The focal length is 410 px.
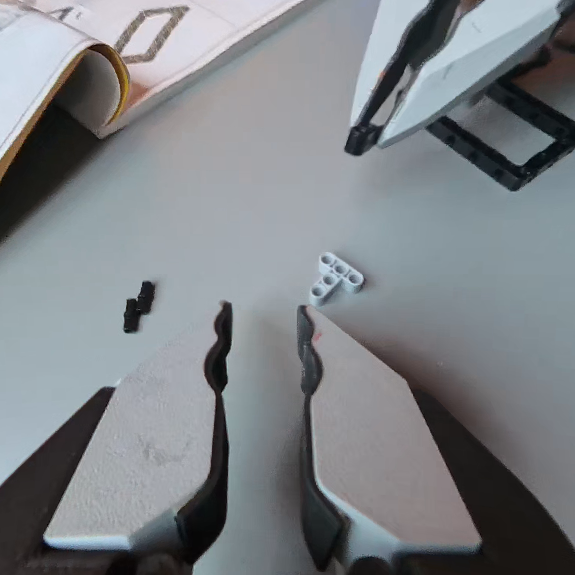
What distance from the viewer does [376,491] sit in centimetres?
6.7

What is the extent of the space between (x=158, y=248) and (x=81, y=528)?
16.0 centimetres

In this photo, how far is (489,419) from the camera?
0.530 ft

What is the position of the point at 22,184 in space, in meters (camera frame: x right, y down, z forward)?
(-0.145, -0.054, 0.226)

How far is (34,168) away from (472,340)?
0.24 metres

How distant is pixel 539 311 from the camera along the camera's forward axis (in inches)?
7.42

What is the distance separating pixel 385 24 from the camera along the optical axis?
0.556 ft

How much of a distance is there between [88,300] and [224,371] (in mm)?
111

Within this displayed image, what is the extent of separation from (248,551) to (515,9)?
0.21m

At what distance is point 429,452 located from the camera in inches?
2.99

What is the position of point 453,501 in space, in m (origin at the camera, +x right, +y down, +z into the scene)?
(0.028, 0.037, 0.066)

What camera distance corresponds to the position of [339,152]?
24.1 cm

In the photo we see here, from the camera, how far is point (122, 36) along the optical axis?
28.6 cm

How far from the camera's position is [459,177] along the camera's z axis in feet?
0.76

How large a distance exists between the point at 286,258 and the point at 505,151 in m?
0.14

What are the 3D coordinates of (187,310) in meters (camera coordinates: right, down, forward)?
(-0.046, 0.012, 0.187)

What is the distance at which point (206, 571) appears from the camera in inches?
5.11
